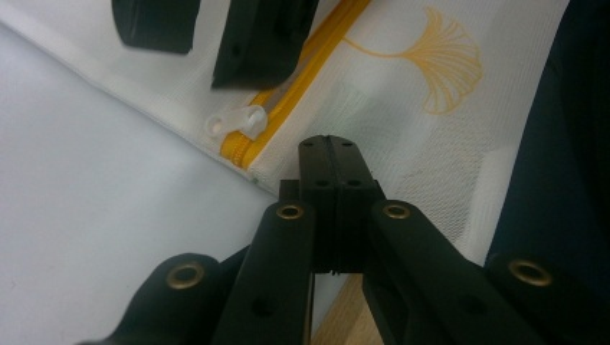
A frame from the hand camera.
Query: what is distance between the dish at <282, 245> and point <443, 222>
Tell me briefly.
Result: This photo doesn't show any dish.
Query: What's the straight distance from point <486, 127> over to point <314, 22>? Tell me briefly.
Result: Somewhere around 8.5 cm.
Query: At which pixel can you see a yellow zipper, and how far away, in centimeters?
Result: <285, 108>, 12.2 cm
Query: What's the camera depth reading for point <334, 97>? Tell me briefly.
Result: It's 12.8 cm away.
